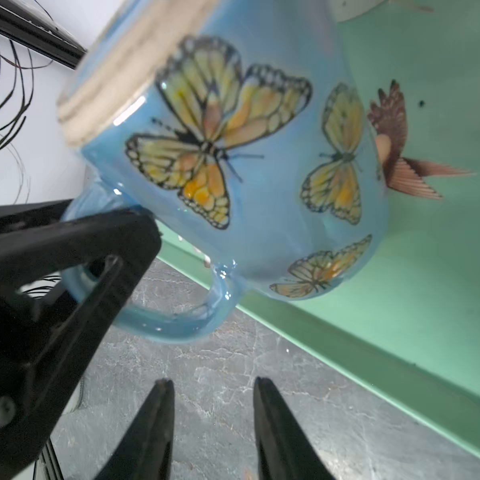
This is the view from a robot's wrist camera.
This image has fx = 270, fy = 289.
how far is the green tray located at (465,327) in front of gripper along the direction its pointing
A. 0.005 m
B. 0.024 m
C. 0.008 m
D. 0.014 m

B.

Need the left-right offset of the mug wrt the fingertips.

Left 0.001 m

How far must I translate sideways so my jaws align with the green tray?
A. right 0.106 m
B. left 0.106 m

A.

